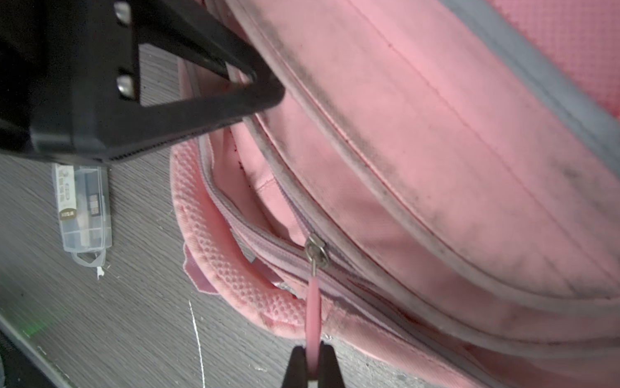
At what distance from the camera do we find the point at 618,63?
8.7 cm

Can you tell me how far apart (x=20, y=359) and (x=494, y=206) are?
1.328ft

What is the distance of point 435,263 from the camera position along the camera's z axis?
10.1 centimetres

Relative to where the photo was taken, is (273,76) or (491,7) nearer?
(491,7)

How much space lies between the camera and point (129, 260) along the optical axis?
23.4 cm

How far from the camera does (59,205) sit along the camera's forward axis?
234 mm

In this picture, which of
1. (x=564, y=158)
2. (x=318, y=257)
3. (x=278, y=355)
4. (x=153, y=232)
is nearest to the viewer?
(x=564, y=158)

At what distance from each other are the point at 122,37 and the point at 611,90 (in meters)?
0.153

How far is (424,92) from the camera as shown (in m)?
0.098

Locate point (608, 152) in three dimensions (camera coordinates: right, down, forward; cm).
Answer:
(9.0, -1.2, 8.3)

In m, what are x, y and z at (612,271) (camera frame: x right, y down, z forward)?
(0.094, 0.022, 0.084)

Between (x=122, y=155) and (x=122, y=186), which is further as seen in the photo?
(x=122, y=186)

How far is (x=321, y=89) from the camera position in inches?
4.22

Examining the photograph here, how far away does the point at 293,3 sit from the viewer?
113mm

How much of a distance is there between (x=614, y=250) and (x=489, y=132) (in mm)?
50

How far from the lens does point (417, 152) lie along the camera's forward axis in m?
0.098

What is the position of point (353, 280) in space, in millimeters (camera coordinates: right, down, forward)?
(17, 33, 112)

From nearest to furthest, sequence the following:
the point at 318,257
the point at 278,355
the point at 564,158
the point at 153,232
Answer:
the point at 564,158, the point at 318,257, the point at 278,355, the point at 153,232

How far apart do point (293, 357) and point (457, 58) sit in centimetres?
10.4

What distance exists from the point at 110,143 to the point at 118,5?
0.128 feet

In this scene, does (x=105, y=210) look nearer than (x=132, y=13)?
No

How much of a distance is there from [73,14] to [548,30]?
14.6 centimetres

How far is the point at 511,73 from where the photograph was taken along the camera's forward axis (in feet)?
0.296
